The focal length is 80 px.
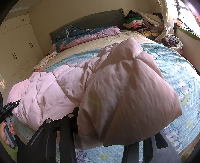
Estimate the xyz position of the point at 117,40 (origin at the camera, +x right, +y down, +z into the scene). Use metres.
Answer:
(0.198, -0.466, 0.748)

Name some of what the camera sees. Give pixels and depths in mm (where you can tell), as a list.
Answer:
- folded floral duvet [87,35]: 1123 mm
- dark headboard [93,21]: 1472 mm
- cream wardrobe [16,43]

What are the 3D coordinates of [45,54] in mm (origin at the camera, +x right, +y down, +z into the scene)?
(-2025, -1041, 2213)

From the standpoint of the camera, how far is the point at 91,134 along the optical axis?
0.063 m

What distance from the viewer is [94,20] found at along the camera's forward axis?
1.451m

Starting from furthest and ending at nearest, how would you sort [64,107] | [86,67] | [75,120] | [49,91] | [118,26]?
[118,26] → [86,67] → [49,91] → [64,107] → [75,120]

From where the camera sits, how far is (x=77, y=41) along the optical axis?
1113 mm

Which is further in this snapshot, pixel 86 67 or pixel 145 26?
pixel 145 26

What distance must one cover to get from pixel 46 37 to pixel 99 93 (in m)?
2.900

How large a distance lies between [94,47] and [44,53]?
258.6cm

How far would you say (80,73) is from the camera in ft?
0.578

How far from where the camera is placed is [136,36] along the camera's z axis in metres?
0.737

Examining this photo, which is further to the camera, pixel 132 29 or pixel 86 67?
pixel 132 29

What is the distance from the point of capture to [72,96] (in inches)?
5.36

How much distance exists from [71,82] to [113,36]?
1139 millimetres

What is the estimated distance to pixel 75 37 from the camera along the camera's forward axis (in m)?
1.157

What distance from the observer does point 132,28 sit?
1.199 metres

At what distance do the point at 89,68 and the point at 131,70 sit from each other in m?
0.135
